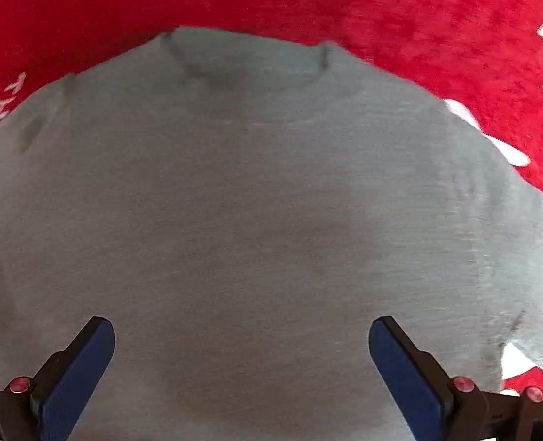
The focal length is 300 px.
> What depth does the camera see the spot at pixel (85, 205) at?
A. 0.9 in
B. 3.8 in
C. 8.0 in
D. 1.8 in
C
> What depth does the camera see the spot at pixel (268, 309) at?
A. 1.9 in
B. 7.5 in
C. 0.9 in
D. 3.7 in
B
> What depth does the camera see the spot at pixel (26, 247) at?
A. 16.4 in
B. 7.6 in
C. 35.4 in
B
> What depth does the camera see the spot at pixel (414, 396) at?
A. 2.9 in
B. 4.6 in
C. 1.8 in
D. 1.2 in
A
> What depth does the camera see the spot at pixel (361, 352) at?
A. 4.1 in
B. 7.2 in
B
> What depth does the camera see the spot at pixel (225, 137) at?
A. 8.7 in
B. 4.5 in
A
